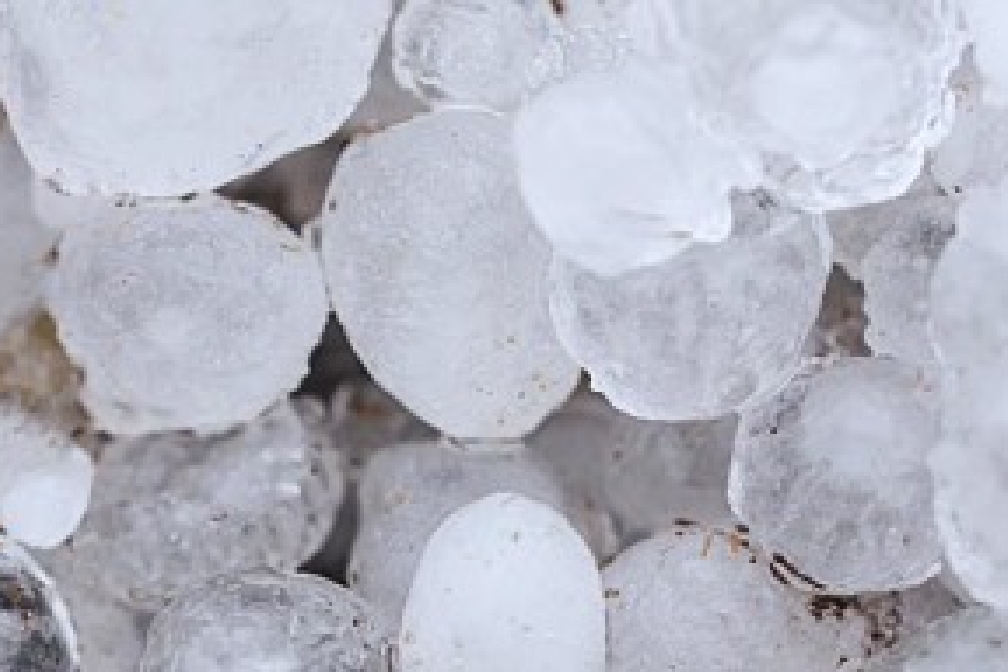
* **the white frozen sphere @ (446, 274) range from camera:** 27.3 cm
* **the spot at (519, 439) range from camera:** 28.6 cm
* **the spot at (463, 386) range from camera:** 27.8 cm
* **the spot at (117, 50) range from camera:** 26.5 cm
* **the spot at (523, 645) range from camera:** 26.4 cm
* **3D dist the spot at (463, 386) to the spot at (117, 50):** 3.5 cm
